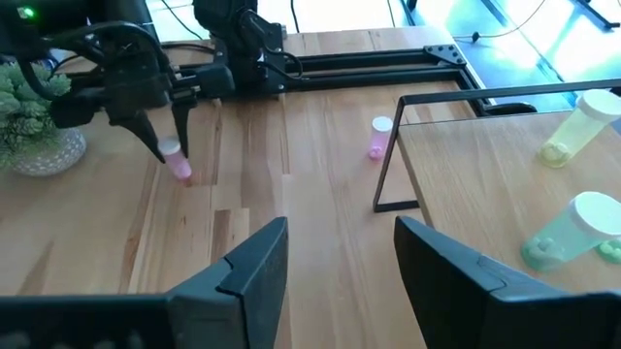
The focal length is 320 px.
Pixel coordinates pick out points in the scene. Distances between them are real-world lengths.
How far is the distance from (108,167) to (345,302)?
1.227 feet

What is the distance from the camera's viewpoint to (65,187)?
421 mm

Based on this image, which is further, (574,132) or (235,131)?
(235,131)

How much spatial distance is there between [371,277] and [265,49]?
0.38 meters

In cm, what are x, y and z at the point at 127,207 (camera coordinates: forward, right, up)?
(40.3, -24.5, -4.2)

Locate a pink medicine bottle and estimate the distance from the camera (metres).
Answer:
(179, 166), 0.405 metres

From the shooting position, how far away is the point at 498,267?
0.07 metres

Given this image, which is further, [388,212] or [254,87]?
[254,87]

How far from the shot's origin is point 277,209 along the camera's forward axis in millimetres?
403

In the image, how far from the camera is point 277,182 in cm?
42.8

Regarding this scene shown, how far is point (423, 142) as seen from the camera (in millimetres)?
277

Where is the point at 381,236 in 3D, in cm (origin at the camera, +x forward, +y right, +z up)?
(38.1, 7.7, -7.3)

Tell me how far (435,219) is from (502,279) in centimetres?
17.7

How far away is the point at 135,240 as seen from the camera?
377mm

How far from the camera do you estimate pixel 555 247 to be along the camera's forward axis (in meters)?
0.19

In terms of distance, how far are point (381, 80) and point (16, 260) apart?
22.00 inches

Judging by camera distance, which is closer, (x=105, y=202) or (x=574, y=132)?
(x=574, y=132)

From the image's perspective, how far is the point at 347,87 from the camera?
54.4 cm
